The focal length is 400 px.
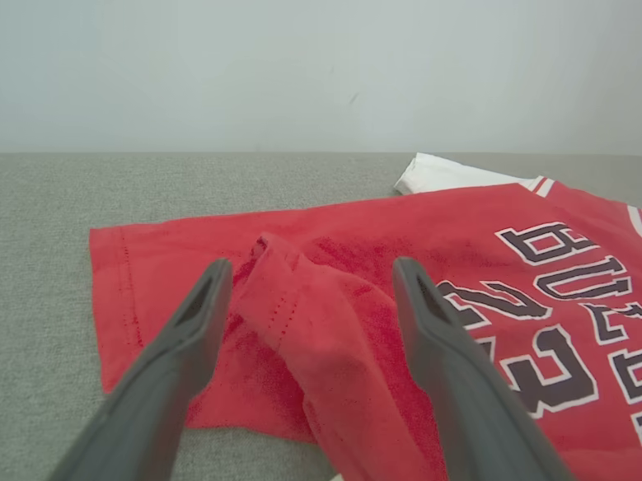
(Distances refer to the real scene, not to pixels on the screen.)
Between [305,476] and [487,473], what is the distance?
0.363ft

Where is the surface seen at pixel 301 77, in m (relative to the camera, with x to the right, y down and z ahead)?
(-0.025, -0.211, 0.519)

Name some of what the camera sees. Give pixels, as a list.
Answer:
- garment (323, 333)

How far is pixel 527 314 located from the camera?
0.720 feet

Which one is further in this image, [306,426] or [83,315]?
[83,315]

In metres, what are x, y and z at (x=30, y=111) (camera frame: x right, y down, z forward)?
(-0.343, -0.153, 0.453)

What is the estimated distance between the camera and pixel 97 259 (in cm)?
20.9

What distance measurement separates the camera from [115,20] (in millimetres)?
429

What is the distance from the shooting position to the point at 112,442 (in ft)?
0.193

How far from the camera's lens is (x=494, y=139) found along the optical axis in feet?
2.153

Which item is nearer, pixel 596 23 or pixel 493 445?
pixel 493 445

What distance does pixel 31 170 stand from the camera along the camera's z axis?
29.5 centimetres

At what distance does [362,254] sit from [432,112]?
439 millimetres

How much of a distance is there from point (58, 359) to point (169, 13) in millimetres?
414

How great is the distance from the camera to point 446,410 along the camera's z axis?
0.240 ft

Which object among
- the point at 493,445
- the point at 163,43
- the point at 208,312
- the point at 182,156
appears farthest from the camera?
the point at 163,43

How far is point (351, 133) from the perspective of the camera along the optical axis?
0.584 metres

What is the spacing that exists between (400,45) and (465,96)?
0.443 ft
